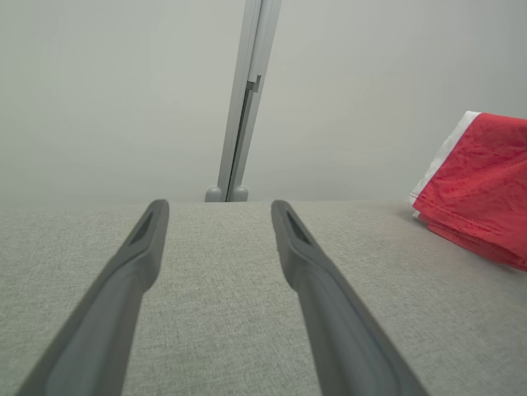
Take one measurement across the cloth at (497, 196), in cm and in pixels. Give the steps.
Physical size ≈ 16.3 cm
Opposite edges: (478, 254), (524, 120)
Size in the image = √((524 - 478)² + (254 - 120)²) = 142 px
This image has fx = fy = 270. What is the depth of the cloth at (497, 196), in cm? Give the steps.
Depth = focal length · physical size / size in the image = 270 · 16.3 / 142 = 31.0 cm
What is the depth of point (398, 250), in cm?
29.8
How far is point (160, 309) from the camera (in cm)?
19.0
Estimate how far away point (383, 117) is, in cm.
70.7
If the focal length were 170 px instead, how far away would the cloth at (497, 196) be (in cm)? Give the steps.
Depth = focal length · physical size / size in the image = 170 · 16.3 / 142 = 19.5 cm
